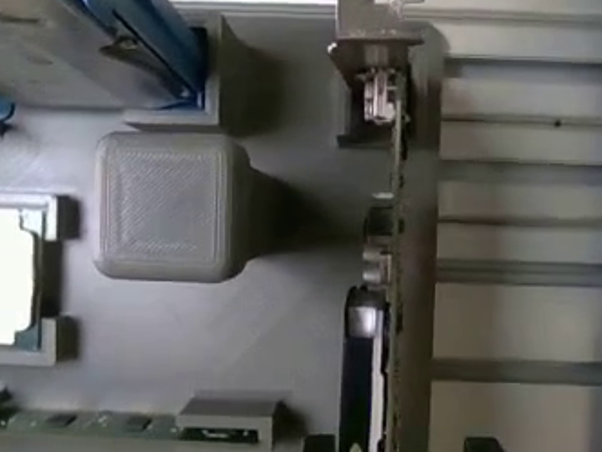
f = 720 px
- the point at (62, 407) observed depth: 11.3 inches
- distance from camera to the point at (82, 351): 11.2 inches
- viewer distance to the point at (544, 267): 10.9 inches
